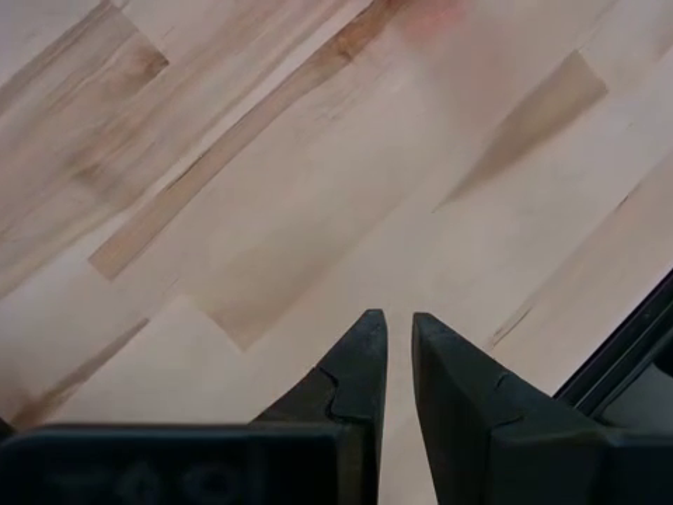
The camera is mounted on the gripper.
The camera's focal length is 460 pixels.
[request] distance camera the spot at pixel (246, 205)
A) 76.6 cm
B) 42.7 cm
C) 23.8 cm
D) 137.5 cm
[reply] C)
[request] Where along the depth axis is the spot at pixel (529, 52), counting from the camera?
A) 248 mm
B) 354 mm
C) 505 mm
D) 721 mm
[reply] A)
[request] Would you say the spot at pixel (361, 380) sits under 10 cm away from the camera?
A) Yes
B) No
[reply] A)
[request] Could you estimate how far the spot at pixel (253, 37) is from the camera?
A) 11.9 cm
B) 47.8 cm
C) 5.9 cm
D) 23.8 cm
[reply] D)
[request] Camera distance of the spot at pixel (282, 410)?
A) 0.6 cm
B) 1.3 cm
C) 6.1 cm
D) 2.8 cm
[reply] C)
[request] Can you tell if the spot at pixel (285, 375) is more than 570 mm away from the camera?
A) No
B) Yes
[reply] A)
